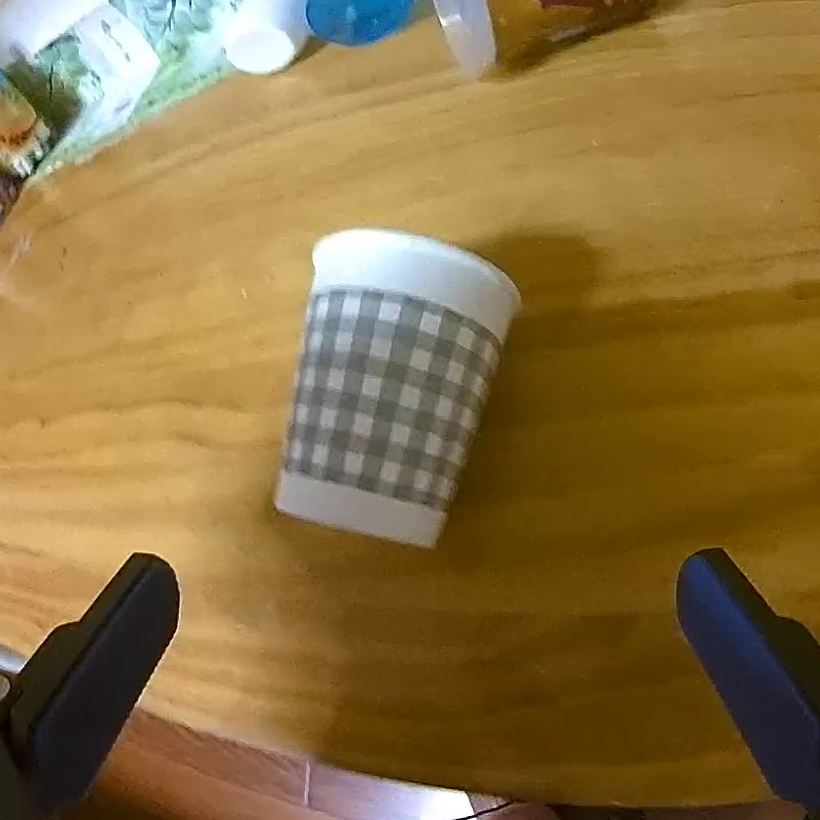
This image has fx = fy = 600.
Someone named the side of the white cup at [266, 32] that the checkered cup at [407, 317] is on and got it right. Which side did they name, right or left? Right.
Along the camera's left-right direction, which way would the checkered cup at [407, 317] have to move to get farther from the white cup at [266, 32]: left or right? Right.
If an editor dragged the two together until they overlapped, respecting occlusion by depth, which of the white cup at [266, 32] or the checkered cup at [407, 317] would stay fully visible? The checkered cup.
